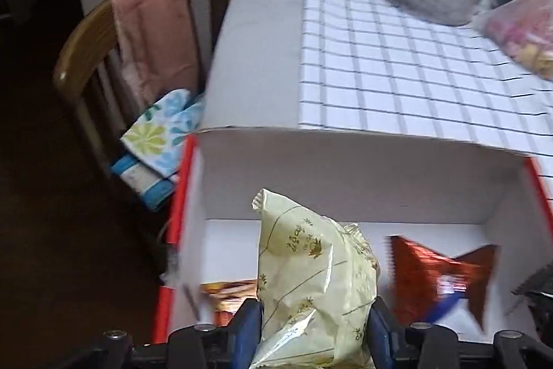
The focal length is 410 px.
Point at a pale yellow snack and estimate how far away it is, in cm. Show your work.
Position in the image: (318, 266)
Endpoints: (257, 284), (376, 287)
Span in pixels = √((376 − 257)² + (287 − 284)²) = 119 px
Physical span ≈ 4.3 cm
Distance from the camera = focal length × physical span / span in pixels = 410 × 4.3 / 119 = 14.8 cm
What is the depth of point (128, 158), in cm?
67.7
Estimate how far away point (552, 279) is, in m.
0.177
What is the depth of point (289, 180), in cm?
32.8
